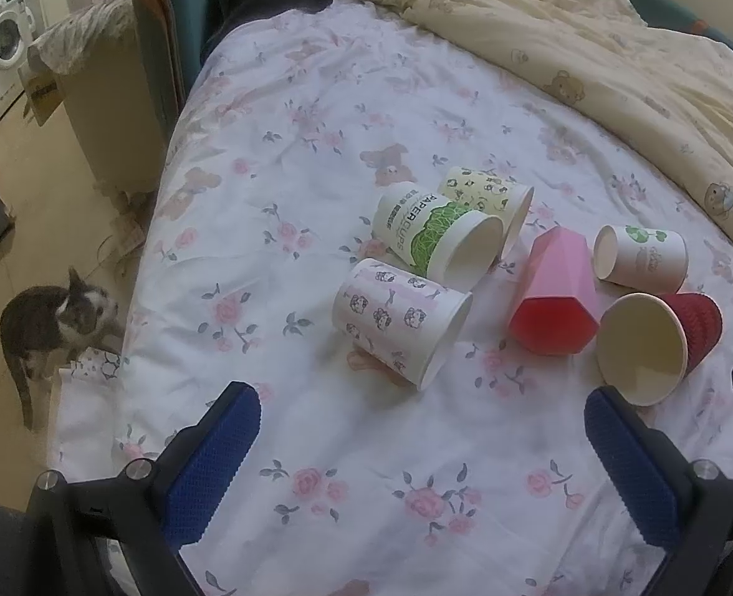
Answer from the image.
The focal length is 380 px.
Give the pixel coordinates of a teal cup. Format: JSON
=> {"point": null}
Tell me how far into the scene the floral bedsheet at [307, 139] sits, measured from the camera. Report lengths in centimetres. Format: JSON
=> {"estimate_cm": 37.7}
